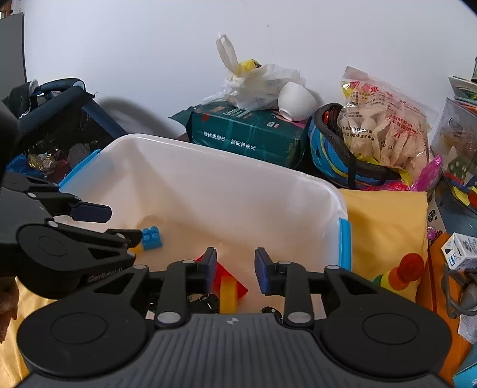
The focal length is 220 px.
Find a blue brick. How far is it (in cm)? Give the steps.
Location: (151, 236)
Endpoints: (148, 228), (153, 248)
Size in the image = √((153 − 148)² + (248 − 228)²) = 21 px
True size ≈ 2.8 cm
Distance = focal length × true size ÷ size in the image = 220 × 2.8 ÷ 21 = 29.3 cm
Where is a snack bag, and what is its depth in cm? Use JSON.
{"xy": [385, 127], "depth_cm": 32.6}
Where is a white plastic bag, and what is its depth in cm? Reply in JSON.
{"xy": [254, 89], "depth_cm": 44.4}
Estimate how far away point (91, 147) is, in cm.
71.8
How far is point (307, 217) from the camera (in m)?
0.23
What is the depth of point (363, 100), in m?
0.38
